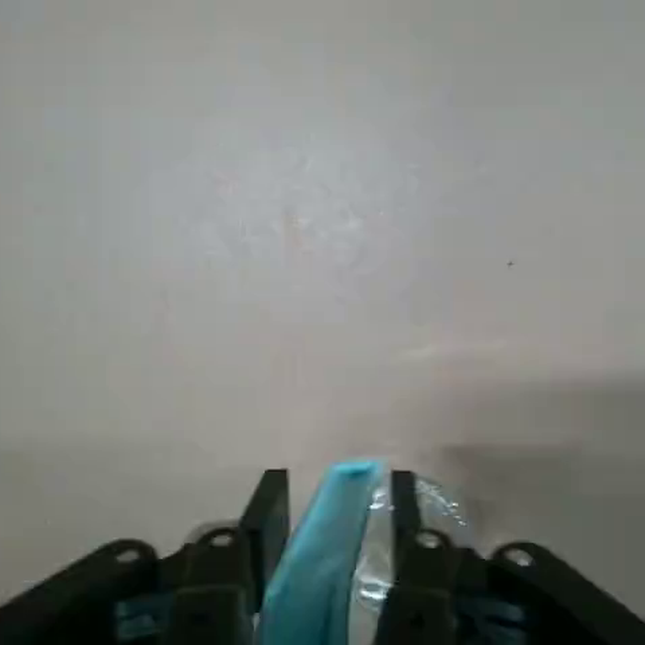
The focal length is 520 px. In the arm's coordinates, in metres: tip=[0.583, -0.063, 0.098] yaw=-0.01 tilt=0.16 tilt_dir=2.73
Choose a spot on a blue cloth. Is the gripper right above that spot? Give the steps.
Blue cloth: pixel (305, 605)
Where the gripper would land: (342, 497)
Gap right in the picture ≈ -0.003 m
Gap up in the picture ≈ -0.015 m
Picture right, in the arm's axes = (cos(yaw), sin(yaw)) = (cos(-0.01), sin(-0.01)) = (1.000, -0.010)
Picture up, in the arm's axes = (-sin(yaw), cos(yaw)) = (0.010, 1.000)
Move = gap right × picture right + gap up × picture up = -0.003 × (1.000, -0.010) + (-0.015) × (0.010, 1.000) = (-0.003, -0.015) m
New position = tip + move = (0.583, -0.063) + (-0.003, -0.015) = (0.580, -0.078) m
Distance to move = √((-0.003)² + (-0.015)²) = 0.015 m
Lined up (within 0.02 m)? 0.015 < 0.02, so yes
